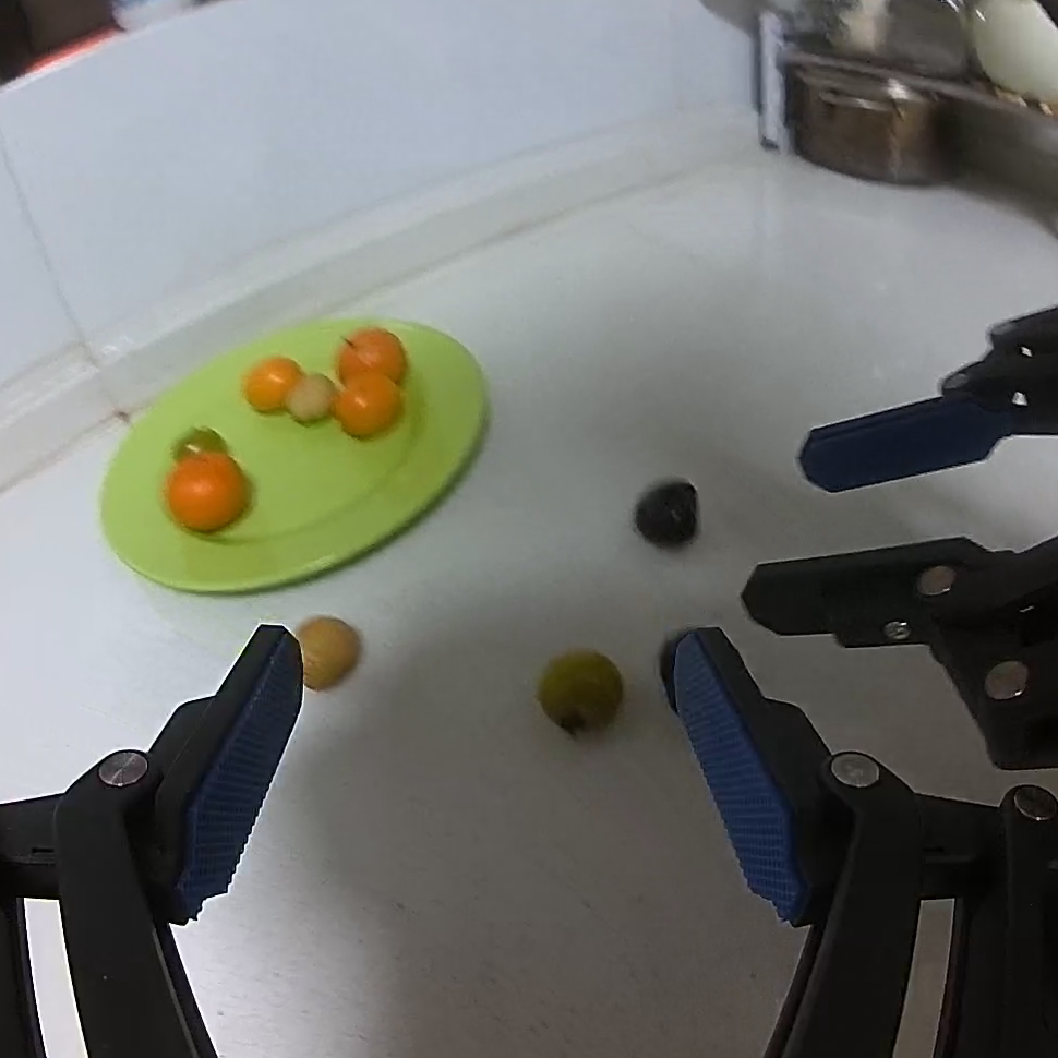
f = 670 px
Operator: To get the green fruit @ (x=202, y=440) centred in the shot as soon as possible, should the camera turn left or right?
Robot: Left.
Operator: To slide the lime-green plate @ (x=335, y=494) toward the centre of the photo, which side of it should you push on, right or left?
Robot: Left.
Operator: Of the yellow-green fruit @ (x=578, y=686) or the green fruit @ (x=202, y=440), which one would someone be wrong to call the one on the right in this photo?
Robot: The green fruit.
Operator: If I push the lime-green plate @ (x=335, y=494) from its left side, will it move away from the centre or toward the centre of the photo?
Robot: Toward the centre.
